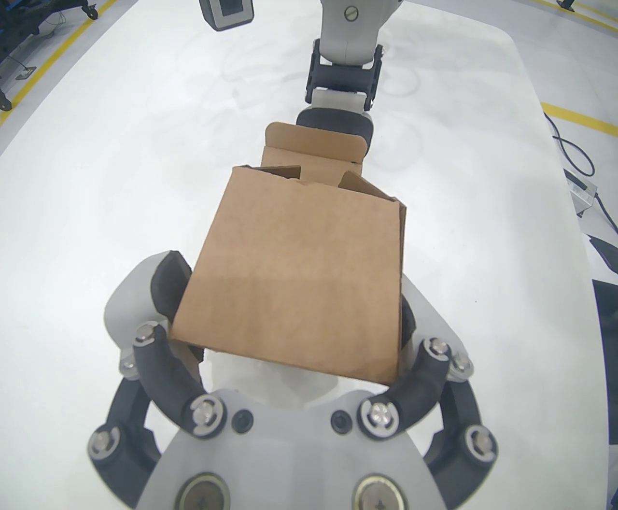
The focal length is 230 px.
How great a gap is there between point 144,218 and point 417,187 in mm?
242

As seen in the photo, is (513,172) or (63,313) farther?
(513,172)

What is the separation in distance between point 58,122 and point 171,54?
152 millimetres

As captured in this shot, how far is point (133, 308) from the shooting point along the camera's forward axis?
8.6 cm

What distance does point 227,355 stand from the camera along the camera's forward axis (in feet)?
0.512

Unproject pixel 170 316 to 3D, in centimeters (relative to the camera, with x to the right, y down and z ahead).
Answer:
(-5.1, 2.3, 9.3)

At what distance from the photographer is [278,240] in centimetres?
9.7

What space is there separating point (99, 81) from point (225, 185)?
0.741 feet

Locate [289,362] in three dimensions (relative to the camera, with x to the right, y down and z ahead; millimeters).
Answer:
(-2, 36, 81)

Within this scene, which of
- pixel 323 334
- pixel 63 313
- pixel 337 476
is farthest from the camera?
pixel 63 313

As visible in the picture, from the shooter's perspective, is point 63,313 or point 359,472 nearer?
point 359,472

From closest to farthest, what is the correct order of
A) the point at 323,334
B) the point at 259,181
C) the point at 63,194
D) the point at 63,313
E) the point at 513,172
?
1. the point at 323,334
2. the point at 259,181
3. the point at 63,313
4. the point at 63,194
5. the point at 513,172

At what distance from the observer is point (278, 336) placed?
0.275ft

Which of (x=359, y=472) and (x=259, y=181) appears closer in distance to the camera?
(x=359, y=472)

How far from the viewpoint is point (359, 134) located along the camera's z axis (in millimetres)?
164

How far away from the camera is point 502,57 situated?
0.975 ft

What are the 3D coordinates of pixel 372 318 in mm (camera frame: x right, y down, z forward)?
(30, 22, 87)

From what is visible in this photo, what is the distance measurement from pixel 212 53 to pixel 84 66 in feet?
0.542

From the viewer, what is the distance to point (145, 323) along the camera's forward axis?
3.25 inches

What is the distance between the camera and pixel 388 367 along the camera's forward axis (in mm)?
82

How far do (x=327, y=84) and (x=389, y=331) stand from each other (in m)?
0.170

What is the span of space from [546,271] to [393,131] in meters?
0.192

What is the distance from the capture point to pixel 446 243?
193mm
